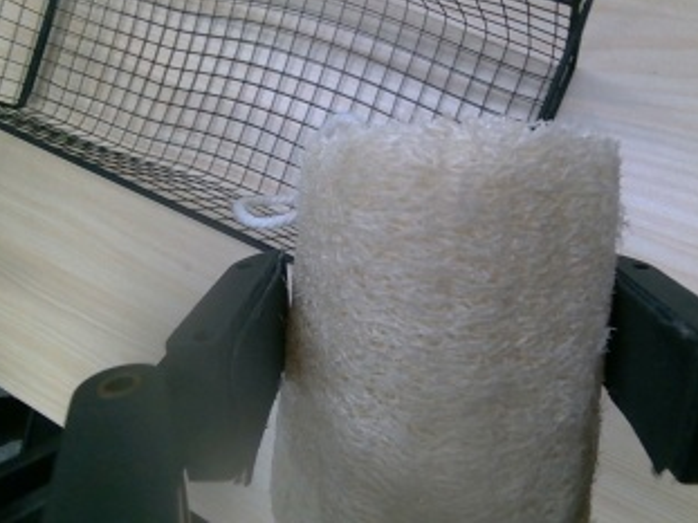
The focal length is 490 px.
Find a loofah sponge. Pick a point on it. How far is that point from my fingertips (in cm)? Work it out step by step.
Where the fingertips would meet: at (430, 281), depth ≈ 11.2 cm
Loofah sponge: at (456, 322), depth ≈ 7.0 cm
Ahead = object depth - fingertip depth = 7.0 - 11.2 = -4.2 cm
Right of the fingertips ≈ 0.0 cm
Down from the fingertips ≈ 0.3 cm
Distance = √(ahead² + right² + down²) = √((-4.2)² + 0.0² + 0.3²) = 4.2 cm
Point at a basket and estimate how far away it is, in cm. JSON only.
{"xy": [254, 86], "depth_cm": 31.0}
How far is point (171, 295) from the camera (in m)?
0.329
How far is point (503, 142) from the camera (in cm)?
6.6
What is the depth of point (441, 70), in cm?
27.5
